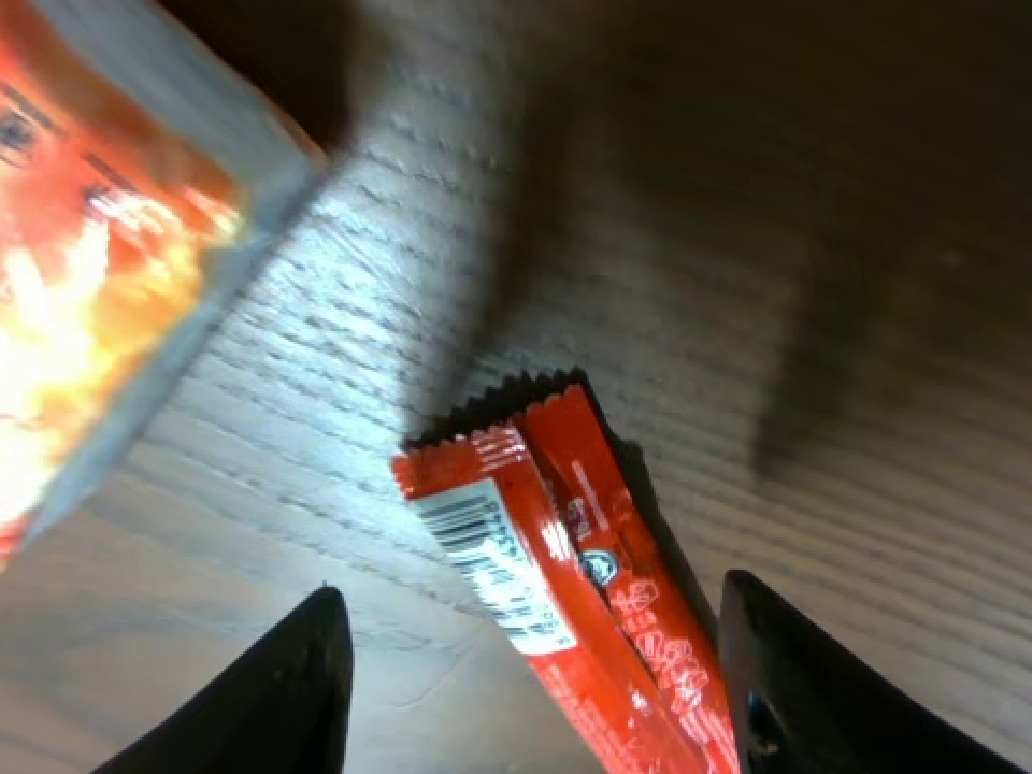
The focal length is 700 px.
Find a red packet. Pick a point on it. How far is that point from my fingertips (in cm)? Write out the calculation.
Where the fingertips would meet: at (516, 640), depth ≈ 9.5 cm
Red packet: at (517, 493), depth ≈ 10.6 cm
Ahead = object depth − fingertip depth = 10.6 − 9.5 = 1.1 cm
Right of the fingertips ≈ 0.0 cm
Down from the fingertips ≈ -1.8 cm
Distance = √(ahead² + right² + down²) = √(1.1² + 0.0² + (-1.8)²) = 2.1 cm
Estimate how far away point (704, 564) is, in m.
0.119
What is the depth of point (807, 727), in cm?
6.8
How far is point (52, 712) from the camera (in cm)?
15.7
